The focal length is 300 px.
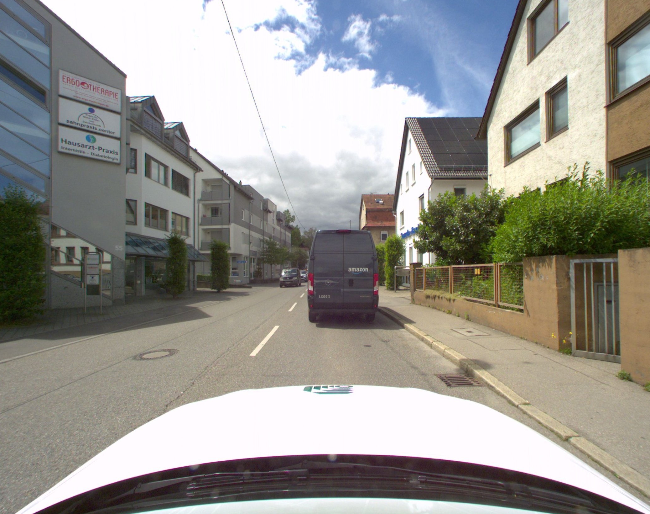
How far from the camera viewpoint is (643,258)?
12.2 ft

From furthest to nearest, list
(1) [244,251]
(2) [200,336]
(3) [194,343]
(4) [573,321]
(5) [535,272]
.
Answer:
(1) [244,251]
(2) [200,336]
(3) [194,343]
(5) [535,272]
(4) [573,321]

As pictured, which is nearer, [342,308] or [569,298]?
[569,298]

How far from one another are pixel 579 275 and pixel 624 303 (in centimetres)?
111

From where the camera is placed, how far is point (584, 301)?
486cm

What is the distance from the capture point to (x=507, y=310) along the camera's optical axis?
6432 mm

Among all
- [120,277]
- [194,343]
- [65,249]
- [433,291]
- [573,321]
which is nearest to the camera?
[573,321]

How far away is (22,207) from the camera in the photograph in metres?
8.88

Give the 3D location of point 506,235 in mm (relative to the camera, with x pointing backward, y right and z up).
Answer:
(-6748, 4003, 463)

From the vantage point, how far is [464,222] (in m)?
9.47

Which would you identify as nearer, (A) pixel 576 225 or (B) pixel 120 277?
(A) pixel 576 225

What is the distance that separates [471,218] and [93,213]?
47.1ft

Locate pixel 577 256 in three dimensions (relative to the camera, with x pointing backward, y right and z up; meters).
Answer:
(-5.01, 4.15, 0.00)

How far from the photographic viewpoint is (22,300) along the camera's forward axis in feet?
29.3

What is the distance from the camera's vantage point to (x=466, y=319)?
813 centimetres

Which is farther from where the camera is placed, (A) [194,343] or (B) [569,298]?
(A) [194,343]

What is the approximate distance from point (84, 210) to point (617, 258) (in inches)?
629

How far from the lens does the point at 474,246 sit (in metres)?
9.58

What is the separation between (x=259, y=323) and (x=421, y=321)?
15.2 ft

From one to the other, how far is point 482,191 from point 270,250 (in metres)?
35.0

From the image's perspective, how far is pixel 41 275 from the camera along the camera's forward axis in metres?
9.21

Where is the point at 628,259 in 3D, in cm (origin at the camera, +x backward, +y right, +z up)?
(-389, 387, -4)

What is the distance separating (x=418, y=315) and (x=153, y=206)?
63.9 feet
